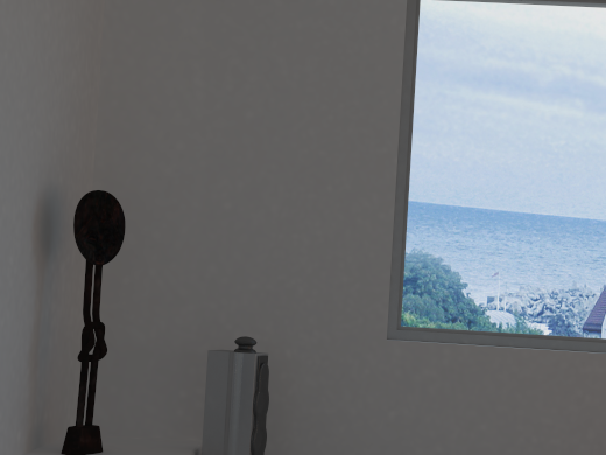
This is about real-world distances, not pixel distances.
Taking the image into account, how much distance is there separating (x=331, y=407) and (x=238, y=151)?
1.34 metres

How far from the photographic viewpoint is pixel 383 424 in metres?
4.99

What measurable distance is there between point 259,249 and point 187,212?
0.40 m

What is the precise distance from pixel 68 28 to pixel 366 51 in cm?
144

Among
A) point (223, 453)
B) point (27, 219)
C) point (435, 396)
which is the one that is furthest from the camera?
point (435, 396)

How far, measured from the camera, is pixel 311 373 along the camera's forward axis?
503 cm

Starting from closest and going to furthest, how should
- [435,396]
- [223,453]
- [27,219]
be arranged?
1. [27,219]
2. [223,453]
3. [435,396]

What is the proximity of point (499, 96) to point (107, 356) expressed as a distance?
2.34 metres

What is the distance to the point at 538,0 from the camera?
5241mm

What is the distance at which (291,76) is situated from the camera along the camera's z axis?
16.9 feet

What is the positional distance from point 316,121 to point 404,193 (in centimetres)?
57

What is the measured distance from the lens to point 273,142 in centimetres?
514

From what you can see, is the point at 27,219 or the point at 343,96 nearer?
the point at 27,219

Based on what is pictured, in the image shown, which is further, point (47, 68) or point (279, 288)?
point (279, 288)

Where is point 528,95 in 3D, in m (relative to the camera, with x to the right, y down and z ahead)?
(1.13, -0.66, 5.22)

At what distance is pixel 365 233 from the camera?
5073mm

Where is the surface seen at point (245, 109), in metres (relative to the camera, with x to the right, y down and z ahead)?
(-0.29, -0.58, 5.16)

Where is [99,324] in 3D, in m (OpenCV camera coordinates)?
(-0.87, 0.42, 4.41)

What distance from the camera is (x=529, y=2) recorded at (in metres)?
5.26

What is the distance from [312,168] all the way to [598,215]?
1.44 metres

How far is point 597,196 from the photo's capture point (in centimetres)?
516

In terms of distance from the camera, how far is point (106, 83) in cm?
521

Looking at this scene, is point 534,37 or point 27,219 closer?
point 27,219
